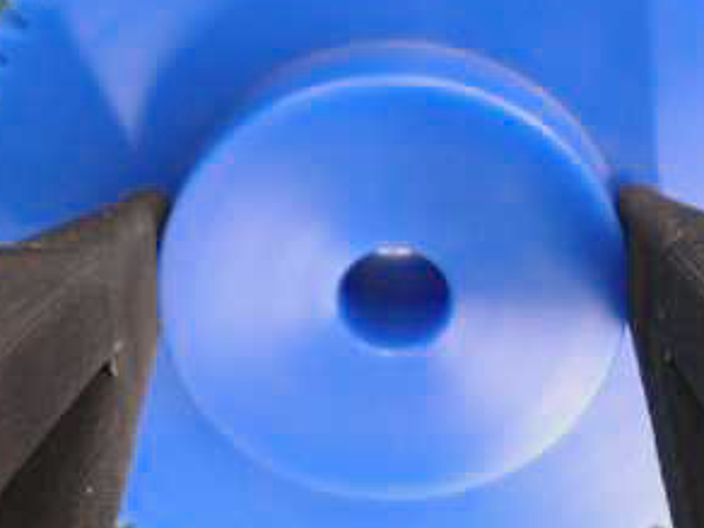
### Estimate how far from the lens point (x=329, y=384) is. Measure in centimetres. Round it.
16 cm

### how far is it point (x=329, y=384) to point (x=685, y=509)
Measure in centimetres. Round it.
4 cm

### How far is point (x=20, y=182) located from the small gear at (x=396, y=213), in centimetres? Round it.
4 cm

### Which is closer to where the photo was taken from, point (x=128, y=107) or point (x=685, y=509)?
Point (x=685, y=509)

### Estimate how far from the lens the small gear at (x=396, y=213) is. Measure in centimetres. Round it.
15 cm

### Where along the depth axis is point (x=102, y=331), counting from the camera, in centimetres? Round it.
14 cm

